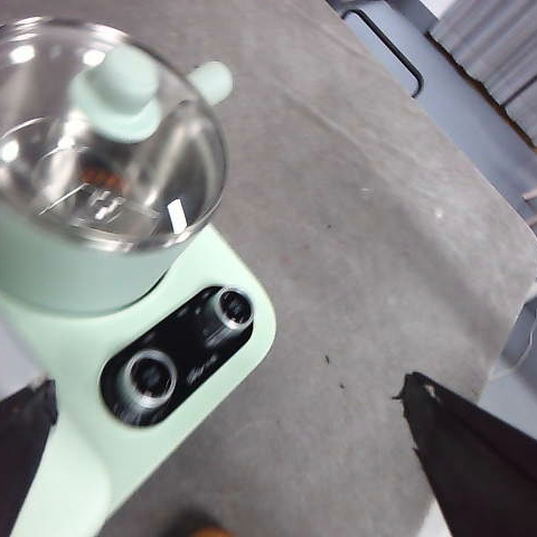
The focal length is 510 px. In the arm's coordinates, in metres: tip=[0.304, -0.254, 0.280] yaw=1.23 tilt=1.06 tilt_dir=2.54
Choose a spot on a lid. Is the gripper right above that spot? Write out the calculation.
Lid: at (58, 134)
Where the gripper would land: (88, 523)
Gap right in the picture ≈ -0.061 m
Gap up in the picture ≈ 0.194 m
Picture right, in the arm's axes = (cos(yaw), sin(yaw)) = (cos(1.23), sin(1.23)) = (0.334, 0.942)
Picture up, in the arm's axes = (-sin(yaw), cos(yaw)) = (-0.942, 0.334)
Move = gap right · picture right + gap up · picture up = -0.061 · (0.334, 0.942) + 0.194 · (-0.942, 0.334) = (-0.203, 0.007) m
New position = tip + move = (0.304, -0.254) + (-0.203, 0.007) = (0.101, -0.247) m
Length of the move = √((-0.203)² + 0.007²) = 0.203 m
Lined up (within 0.02 m)? 0.203 ≥ 0.02, so no
